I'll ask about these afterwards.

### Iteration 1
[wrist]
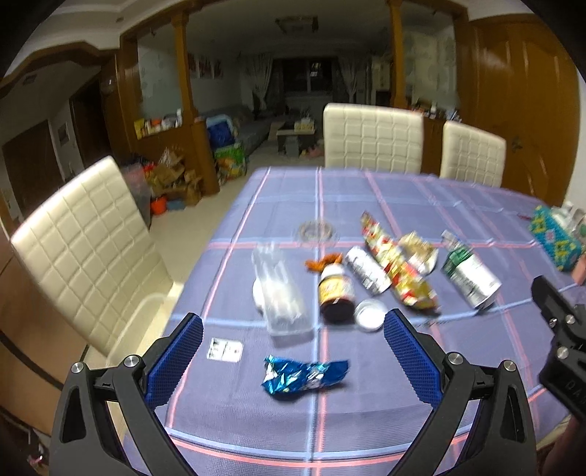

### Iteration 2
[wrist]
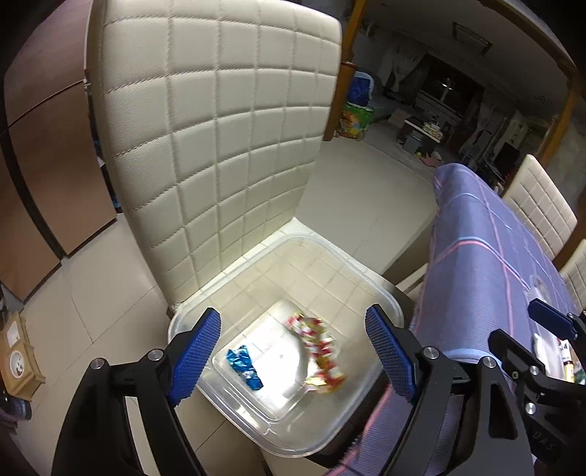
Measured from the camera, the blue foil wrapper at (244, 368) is 317 millimetres away.
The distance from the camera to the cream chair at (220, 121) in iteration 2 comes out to 228 millimetres.
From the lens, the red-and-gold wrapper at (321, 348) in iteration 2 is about 362 millimetres away.
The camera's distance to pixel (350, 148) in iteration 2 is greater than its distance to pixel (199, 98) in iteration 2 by 1967 millimetres.
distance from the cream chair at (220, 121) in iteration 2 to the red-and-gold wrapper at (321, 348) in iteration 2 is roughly 376 millimetres
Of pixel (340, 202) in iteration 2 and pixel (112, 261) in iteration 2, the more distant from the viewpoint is pixel (340, 202) in iteration 2.
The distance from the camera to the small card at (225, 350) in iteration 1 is 245 millimetres.
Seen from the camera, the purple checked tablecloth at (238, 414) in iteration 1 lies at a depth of 183 millimetres.
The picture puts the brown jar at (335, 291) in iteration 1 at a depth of 255 millimetres.
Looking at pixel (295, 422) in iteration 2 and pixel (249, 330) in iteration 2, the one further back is pixel (249, 330) in iteration 2.
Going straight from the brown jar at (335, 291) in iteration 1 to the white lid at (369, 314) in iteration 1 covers 62 millimetres.
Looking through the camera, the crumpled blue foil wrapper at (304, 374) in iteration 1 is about 195 millimetres away.
